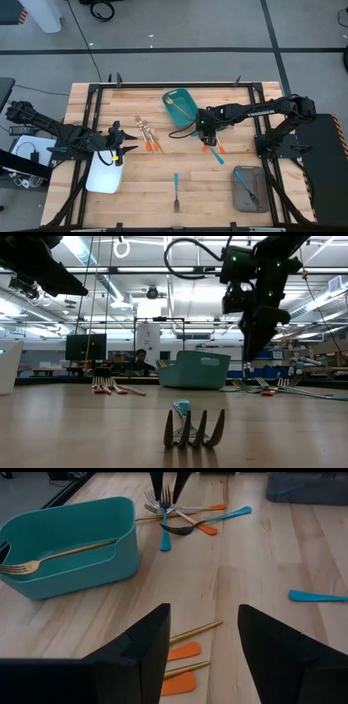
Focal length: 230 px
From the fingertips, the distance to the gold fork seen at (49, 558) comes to thirty-two centimetres.
